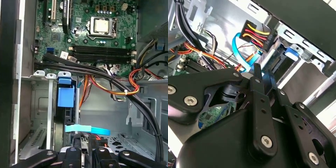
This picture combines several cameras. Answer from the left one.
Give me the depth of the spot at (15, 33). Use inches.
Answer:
The spot at (15, 33) sits about 7 inches away.
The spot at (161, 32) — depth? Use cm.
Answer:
30 centimetres or so.
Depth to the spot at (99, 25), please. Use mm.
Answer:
Somewhere near 336 millimetres.
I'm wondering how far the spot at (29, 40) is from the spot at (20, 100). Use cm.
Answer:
approx 13 centimetres
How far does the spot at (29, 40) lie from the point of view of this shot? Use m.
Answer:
I'd estimate 0.28 metres.
